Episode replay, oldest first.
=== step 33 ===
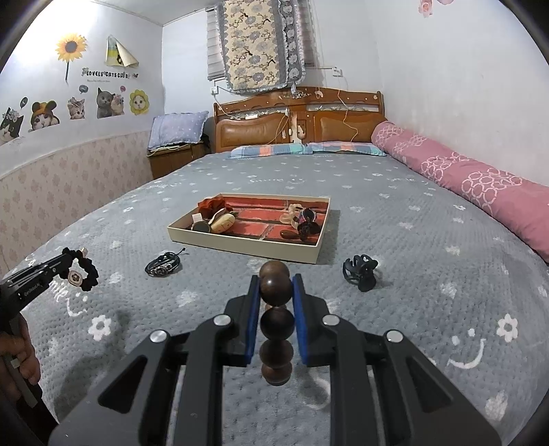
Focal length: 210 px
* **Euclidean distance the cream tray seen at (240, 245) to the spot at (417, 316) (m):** 0.3
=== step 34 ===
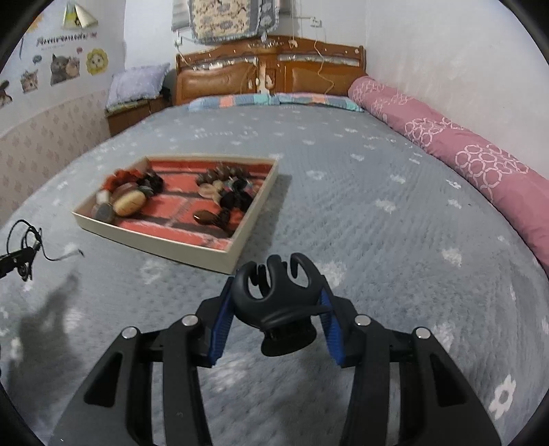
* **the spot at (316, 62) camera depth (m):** 1.4
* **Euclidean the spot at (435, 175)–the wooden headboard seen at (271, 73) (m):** 1.7
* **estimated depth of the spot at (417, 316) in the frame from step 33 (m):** 0.2
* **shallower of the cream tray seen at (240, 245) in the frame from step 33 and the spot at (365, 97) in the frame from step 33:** cream tray seen at (240, 245) in the frame from step 33
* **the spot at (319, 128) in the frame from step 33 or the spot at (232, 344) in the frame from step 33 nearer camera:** spot at (232, 344) in the frame from step 33
